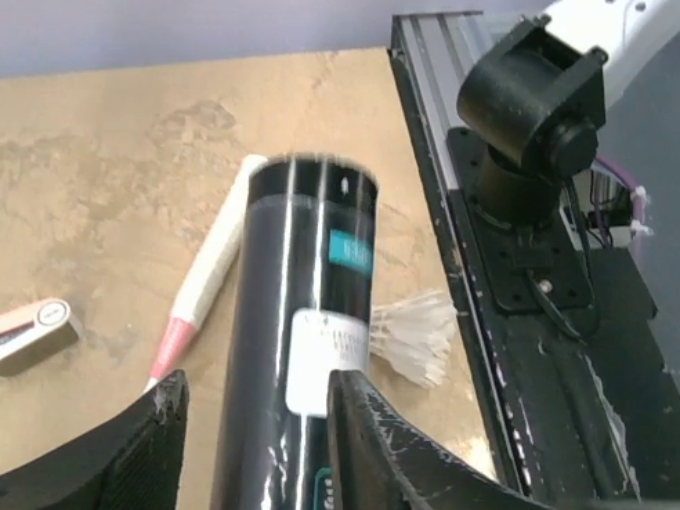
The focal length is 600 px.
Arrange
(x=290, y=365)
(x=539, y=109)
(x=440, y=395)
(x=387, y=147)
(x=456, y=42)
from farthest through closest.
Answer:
(x=456, y=42) > (x=387, y=147) > (x=440, y=395) > (x=539, y=109) > (x=290, y=365)

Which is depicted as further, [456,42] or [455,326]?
[456,42]

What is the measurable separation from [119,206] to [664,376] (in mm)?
436

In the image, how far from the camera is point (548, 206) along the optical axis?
0.455m

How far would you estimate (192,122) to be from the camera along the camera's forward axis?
576 mm

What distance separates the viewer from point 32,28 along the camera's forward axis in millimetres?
631

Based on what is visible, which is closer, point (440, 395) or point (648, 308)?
point (440, 395)

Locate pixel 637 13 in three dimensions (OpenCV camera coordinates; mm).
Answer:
(175, -142, 368)

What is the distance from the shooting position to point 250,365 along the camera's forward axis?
0.166 metres

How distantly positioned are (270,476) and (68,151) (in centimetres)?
49.2

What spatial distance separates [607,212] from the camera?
1.621 ft

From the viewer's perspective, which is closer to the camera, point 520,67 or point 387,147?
point 520,67

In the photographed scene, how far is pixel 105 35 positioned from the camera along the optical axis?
25.38 inches

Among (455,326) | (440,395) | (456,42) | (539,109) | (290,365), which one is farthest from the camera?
(456,42)

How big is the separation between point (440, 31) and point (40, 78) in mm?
434

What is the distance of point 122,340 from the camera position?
1.382 feet

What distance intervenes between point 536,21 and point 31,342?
1.290ft

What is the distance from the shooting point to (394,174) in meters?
0.532

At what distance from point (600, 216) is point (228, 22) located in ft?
1.408

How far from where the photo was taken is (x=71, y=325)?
408 millimetres

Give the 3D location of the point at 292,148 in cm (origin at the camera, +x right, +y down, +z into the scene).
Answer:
(-4.5, -9.8, 55.3)

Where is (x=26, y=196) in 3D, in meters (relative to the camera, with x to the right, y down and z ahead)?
(-0.279, -0.052, 0.514)

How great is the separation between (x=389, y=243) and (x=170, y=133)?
24.3cm
